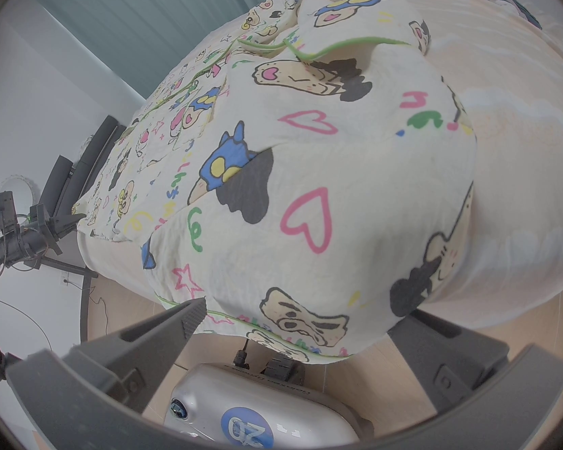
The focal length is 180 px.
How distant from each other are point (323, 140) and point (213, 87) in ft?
0.42

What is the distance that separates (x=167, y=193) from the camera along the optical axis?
0.10 meters

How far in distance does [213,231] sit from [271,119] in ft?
0.19

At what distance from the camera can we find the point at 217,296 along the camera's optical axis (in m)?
0.09

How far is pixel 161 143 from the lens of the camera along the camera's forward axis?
13.9cm

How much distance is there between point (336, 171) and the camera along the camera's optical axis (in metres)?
0.06

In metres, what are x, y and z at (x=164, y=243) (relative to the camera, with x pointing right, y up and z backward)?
(-0.072, -0.013, -0.097)

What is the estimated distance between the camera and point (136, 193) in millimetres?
133

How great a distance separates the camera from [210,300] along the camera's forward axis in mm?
94

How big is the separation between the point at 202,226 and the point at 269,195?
39 millimetres

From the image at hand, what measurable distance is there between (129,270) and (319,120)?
214 mm

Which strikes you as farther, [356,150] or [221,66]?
[221,66]

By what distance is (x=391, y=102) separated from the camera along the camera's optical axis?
55mm

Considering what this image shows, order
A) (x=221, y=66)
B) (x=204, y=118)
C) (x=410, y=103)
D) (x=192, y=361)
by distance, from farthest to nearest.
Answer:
(x=192, y=361)
(x=221, y=66)
(x=204, y=118)
(x=410, y=103)

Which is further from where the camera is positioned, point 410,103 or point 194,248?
point 194,248

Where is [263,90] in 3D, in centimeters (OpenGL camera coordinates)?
(-0.9, 6.6, -7.2)

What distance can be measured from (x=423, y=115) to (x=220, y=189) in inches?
3.70

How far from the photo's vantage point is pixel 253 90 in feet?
0.24

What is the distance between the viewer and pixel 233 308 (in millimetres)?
89

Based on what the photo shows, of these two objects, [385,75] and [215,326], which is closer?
[385,75]

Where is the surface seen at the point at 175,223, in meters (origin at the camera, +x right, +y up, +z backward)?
(-0.062, 0.000, -0.094)

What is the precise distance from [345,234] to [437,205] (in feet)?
0.11

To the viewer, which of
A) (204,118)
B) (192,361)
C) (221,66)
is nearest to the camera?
(204,118)
